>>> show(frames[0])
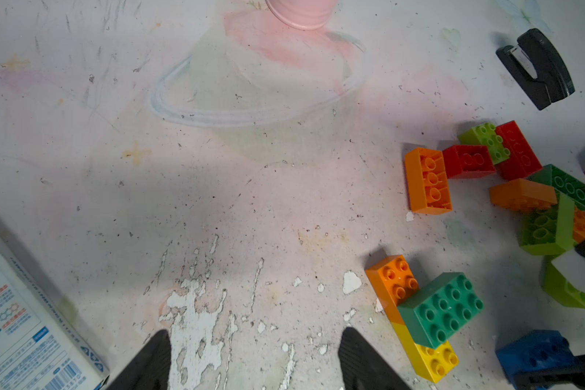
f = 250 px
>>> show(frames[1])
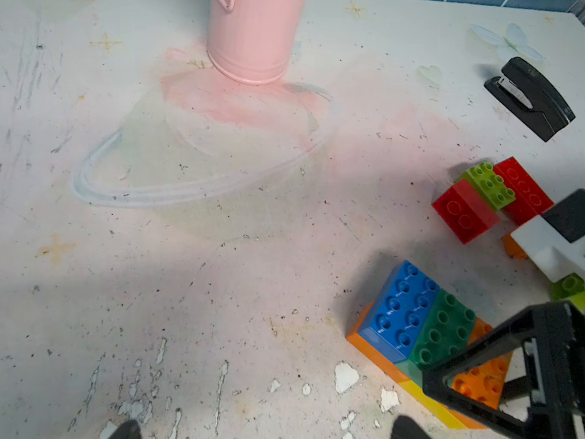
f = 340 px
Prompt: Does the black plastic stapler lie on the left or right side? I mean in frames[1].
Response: Right

